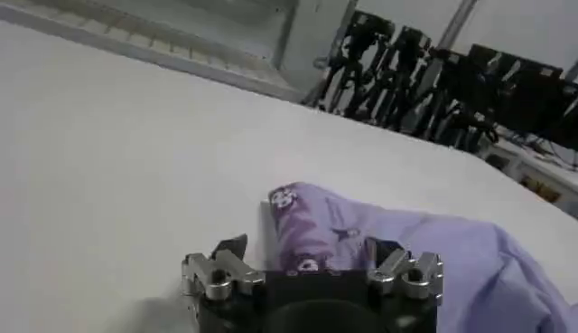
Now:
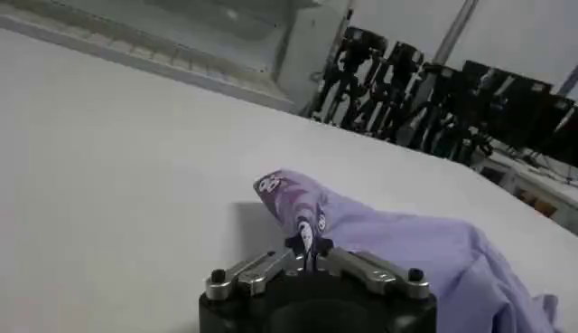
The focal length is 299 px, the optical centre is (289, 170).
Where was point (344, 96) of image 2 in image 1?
[349, 83]
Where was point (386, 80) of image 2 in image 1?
[392, 67]
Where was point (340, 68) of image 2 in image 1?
[344, 54]
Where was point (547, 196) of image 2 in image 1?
[553, 184]
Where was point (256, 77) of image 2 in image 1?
[257, 64]
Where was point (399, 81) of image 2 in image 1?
[405, 67]
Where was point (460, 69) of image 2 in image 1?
[466, 53]
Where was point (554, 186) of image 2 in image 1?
[559, 174]
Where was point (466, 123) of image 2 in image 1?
[472, 110]
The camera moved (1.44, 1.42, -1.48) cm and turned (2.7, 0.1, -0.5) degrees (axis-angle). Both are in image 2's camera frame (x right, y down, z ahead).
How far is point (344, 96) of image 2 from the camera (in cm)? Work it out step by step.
In image 1: (349, 83)
Lens distortion: small
With the camera's turn undone = (349, 83) rotated by (-2.7, -0.1, 0.5) degrees = (348, 99)
Parallax in x = 348 - 344 = 4 px, too small to triangulate
Estimated depth ≈ 124.2 cm
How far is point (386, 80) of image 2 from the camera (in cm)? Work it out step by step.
In image 1: (392, 67)
Lens distortion: small
With the camera's turn undone = (392, 67) rotated by (-2.7, -0.1, 0.5) degrees = (391, 83)
Parallax in x = 391 - 386 = 5 px, too small to triangulate
Estimated depth ≈ 137.6 cm
